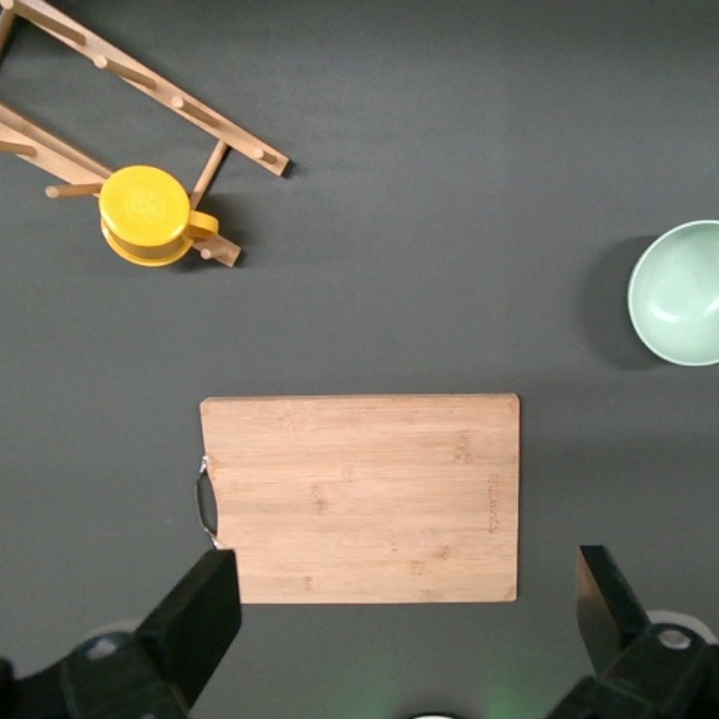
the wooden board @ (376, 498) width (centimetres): 32.5
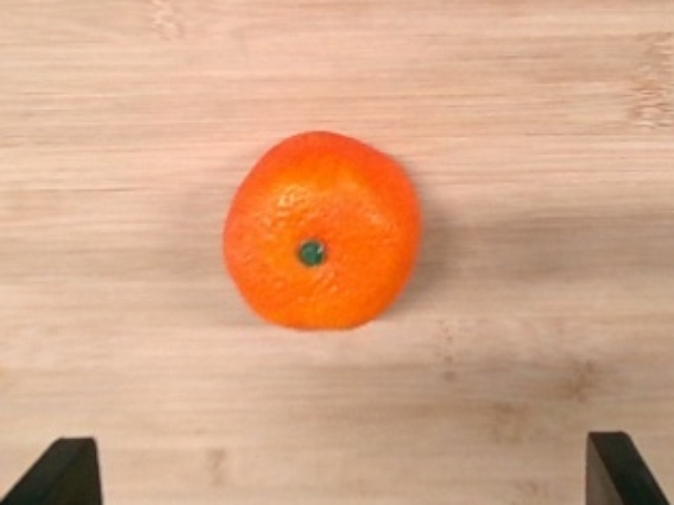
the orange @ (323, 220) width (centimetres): 6.6
